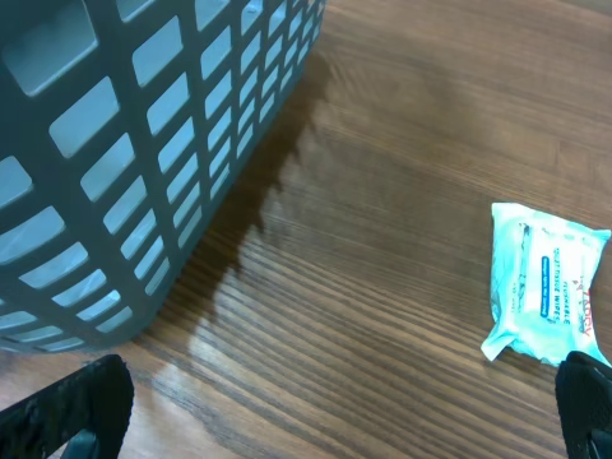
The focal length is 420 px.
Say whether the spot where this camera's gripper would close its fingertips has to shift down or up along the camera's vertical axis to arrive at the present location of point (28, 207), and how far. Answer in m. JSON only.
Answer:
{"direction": "up", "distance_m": 0.040}

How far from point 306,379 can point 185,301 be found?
0.09 m

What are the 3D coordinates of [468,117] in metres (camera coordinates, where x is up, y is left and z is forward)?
(0.107, -0.156, 0.383)

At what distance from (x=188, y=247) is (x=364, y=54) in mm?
290

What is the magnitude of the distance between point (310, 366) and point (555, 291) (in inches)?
6.20

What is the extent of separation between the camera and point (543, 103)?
1.316 feet

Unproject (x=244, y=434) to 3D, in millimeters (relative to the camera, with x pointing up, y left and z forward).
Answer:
(-114, 34, 233)

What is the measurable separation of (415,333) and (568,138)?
26.2cm

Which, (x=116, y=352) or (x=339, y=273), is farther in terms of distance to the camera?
(x=339, y=273)

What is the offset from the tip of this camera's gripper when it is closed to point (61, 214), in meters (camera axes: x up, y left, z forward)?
(0.038, 0.084, 0.041)

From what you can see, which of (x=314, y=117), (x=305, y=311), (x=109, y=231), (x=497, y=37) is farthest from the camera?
(x=497, y=37)

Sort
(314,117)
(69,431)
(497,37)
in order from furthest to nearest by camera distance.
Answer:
(497,37) → (314,117) → (69,431)

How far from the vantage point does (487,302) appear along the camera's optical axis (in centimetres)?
27.9

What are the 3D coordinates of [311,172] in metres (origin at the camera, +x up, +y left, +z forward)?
(0.046, -0.005, 0.336)

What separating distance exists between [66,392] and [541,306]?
24.3 cm

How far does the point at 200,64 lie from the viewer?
17.2cm

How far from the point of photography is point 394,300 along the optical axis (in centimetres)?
27.8

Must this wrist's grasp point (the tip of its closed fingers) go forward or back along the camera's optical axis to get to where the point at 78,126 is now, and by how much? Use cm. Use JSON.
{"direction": "forward", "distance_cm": 3.0}

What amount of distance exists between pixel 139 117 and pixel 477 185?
0.28 metres

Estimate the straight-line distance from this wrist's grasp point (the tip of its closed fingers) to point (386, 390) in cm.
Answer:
17.0

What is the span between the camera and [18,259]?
0.435ft

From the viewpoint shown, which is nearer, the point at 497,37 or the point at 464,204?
the point at 464,204

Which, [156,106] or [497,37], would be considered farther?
[497,37]

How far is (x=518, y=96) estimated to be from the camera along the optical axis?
0.41 m

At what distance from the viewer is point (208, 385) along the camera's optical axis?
24.6 centimetres

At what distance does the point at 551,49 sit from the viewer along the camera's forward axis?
455 mm

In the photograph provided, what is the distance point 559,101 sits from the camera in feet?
1.32
